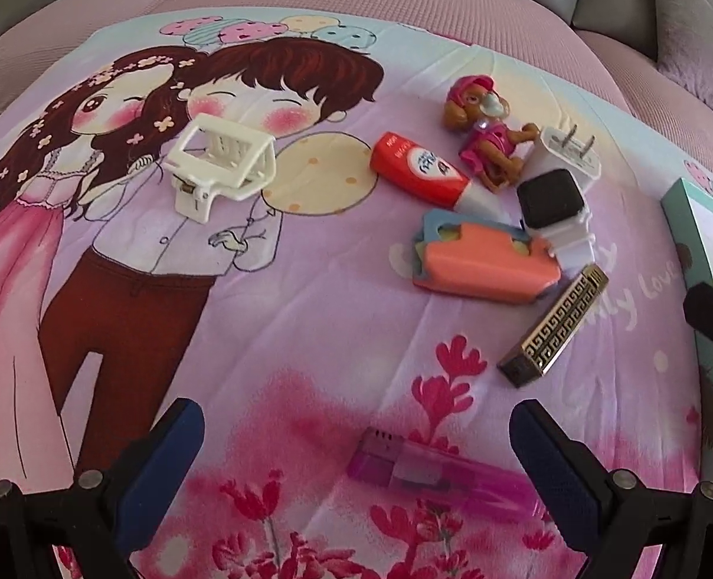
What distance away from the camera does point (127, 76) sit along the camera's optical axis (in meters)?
0.21

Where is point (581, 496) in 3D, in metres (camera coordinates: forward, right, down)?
(0.061, 0.052, 0.047)

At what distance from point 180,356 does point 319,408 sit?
60mm

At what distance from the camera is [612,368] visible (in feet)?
0.50

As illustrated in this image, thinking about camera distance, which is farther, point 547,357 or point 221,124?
point 221,124

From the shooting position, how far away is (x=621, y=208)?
20.8 cm

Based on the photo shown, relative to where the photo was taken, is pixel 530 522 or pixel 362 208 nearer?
pixel 530 522

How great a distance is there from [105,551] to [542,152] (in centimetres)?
23.5

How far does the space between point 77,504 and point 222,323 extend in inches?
3.83

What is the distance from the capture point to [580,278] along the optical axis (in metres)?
0.15

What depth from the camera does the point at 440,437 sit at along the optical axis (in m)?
0.13

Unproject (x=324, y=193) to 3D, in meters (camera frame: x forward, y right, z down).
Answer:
(0.183, -0.017, -0.050)

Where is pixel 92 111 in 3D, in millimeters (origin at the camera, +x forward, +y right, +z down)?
(196, -199, -137)

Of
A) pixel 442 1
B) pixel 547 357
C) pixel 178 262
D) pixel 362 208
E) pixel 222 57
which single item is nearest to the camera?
pixel 547 357

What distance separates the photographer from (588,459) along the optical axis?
0.230ft

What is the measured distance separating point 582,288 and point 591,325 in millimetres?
27

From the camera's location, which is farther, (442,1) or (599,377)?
(442,1)

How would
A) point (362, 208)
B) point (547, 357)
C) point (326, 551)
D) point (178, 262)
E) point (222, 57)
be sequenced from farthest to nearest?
1. point (222, 57)
2. point (362, 208)
3. point (178, 262)
4. point (547, 357)
5. point (326, 551)

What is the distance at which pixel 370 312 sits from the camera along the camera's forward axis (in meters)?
0.15

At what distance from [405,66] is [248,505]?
0.30 meters

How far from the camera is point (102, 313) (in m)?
0.14

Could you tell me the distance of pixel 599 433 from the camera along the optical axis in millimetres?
135

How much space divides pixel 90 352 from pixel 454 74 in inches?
12.27
